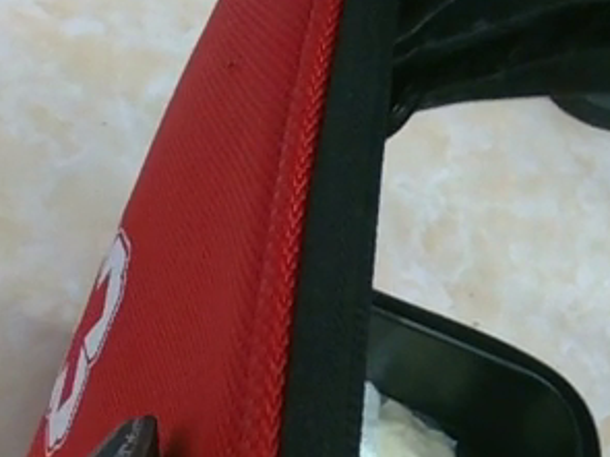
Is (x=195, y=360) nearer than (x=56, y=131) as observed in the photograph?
Yes

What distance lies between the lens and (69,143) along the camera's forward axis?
483 mm

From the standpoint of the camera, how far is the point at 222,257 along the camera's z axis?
129 millimetres

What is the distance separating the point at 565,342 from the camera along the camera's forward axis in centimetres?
52.6

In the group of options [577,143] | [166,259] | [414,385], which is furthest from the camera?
[577,143]

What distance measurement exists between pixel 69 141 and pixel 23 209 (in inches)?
1.99

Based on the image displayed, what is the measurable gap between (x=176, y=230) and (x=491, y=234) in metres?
0.409

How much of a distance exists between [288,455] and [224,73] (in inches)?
3.19

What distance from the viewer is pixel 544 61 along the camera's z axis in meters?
0.178

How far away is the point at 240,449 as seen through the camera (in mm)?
104

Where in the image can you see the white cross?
(89, 344)

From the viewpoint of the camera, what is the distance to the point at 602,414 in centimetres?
50.8

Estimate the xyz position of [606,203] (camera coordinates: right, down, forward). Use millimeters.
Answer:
(190, -14, 593)

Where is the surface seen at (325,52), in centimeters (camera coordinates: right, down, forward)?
(0.2, -2.4, 12.7)

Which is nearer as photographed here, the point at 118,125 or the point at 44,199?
the point at 44,199

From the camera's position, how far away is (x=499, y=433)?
42.2 centimetres

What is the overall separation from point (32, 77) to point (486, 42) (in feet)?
1.202

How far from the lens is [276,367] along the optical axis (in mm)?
106
